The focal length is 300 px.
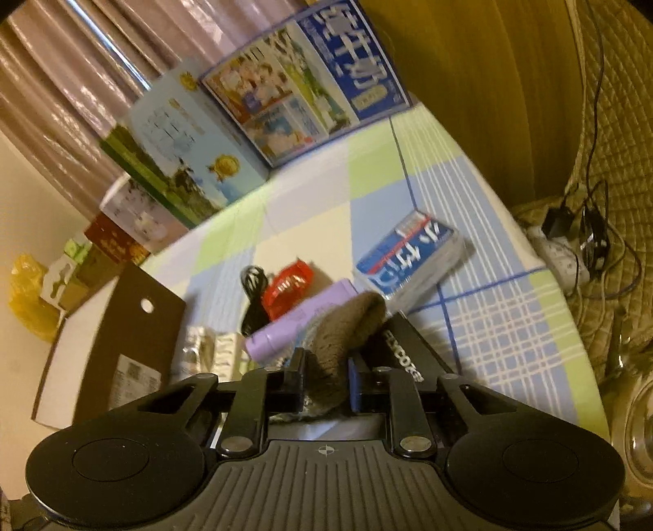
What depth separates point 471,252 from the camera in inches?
9.58

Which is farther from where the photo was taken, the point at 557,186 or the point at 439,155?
the point at 557,186

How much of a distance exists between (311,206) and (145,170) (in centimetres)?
33.7

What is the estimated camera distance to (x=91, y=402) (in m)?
0.240

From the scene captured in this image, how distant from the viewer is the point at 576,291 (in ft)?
1.386

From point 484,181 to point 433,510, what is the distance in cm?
31.6

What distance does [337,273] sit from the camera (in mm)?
312

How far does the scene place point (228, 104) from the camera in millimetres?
433

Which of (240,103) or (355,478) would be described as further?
(240,103)

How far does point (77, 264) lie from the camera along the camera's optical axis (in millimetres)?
1184

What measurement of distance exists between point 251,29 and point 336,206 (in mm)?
1170

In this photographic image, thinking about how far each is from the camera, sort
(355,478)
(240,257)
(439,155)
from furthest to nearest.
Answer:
1. (240,257)
2. (439,155)
3. (355,478)

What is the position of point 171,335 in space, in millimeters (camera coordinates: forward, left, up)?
(390, 223, -78)

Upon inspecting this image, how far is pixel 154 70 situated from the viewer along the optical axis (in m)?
0.968

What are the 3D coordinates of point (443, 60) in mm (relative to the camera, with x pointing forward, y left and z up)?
(440, -224, 423)

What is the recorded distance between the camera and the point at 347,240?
33.3cm

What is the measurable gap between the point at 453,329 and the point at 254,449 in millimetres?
196

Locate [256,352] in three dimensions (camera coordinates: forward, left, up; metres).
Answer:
(0.270, 0.065, -0.066)

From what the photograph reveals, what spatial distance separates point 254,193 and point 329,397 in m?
0.476

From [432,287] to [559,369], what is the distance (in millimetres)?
126

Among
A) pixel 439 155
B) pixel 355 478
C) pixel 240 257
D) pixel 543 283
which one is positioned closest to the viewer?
pixel 355 478

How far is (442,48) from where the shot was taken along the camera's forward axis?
16.54 inches
